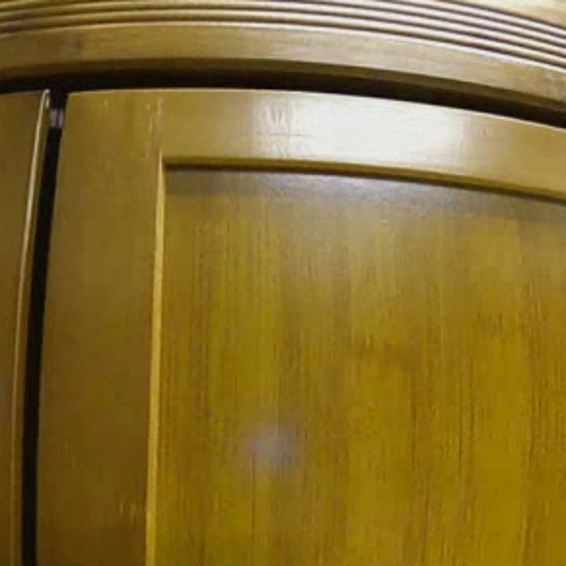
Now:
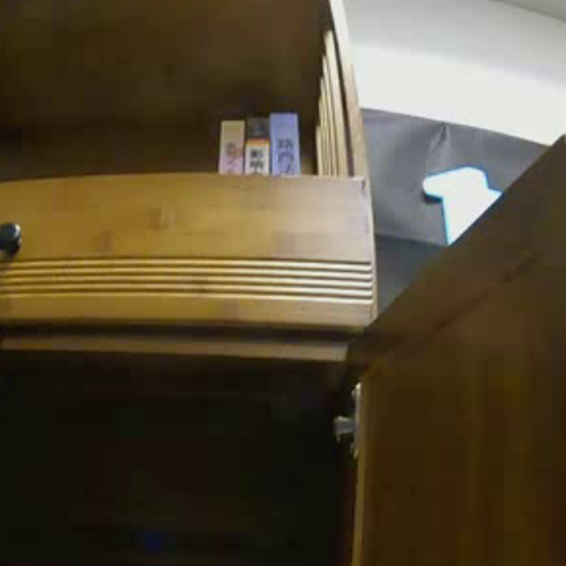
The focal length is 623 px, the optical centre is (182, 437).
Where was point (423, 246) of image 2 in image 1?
hidden
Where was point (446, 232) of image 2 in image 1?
hidden
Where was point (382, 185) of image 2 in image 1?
hidden
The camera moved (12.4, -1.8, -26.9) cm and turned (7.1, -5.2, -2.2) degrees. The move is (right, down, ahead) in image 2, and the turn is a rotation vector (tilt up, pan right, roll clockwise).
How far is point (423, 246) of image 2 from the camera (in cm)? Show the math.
Same point in image 1: hidden, so can't triangulate
Depth ≈ 103.6 cm
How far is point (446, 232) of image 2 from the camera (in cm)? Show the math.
Same point in image 1: hidden, so can't triangulate
Depth ≈ 103.9 cm
